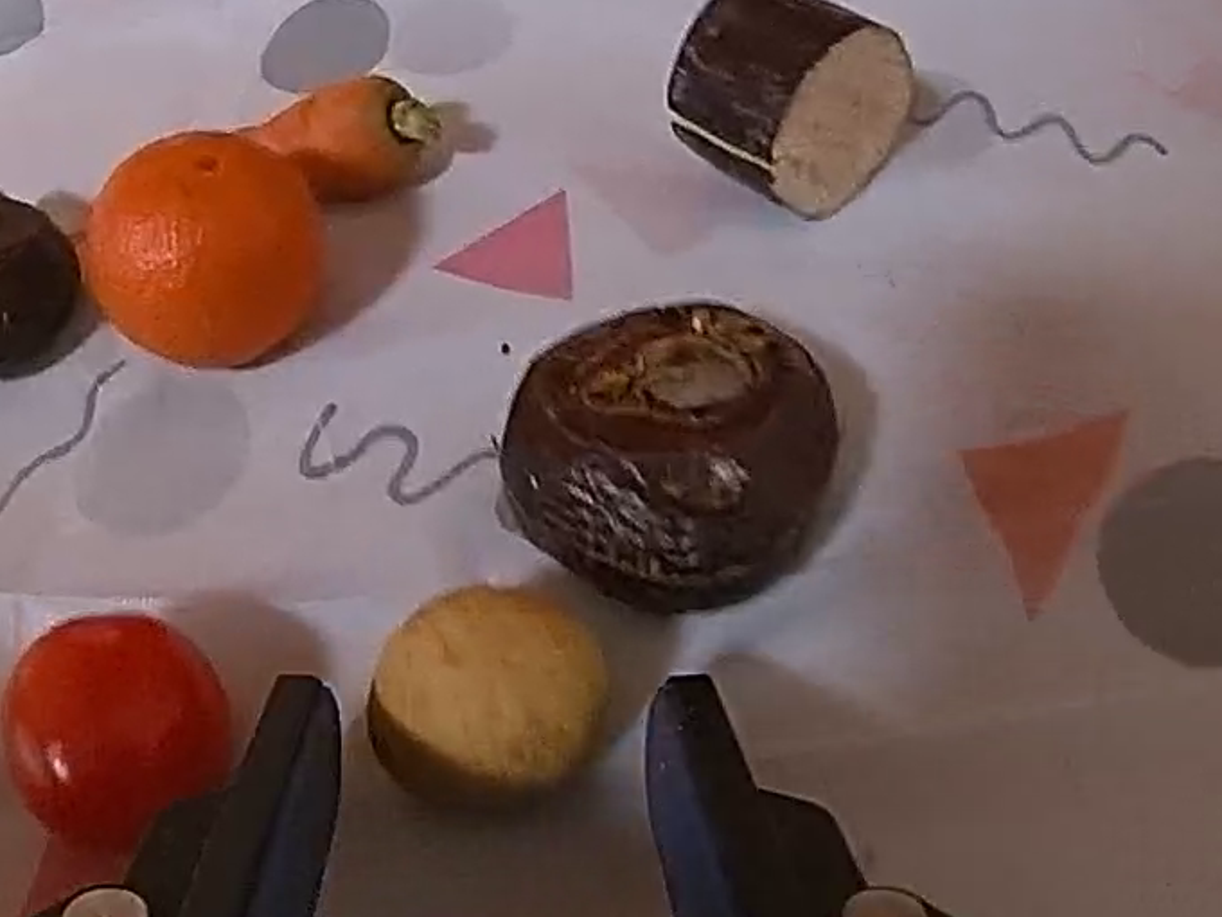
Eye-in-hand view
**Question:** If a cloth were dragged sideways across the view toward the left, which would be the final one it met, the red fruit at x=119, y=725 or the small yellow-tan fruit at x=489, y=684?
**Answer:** the red fruit

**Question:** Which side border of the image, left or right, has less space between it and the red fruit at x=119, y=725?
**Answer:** left

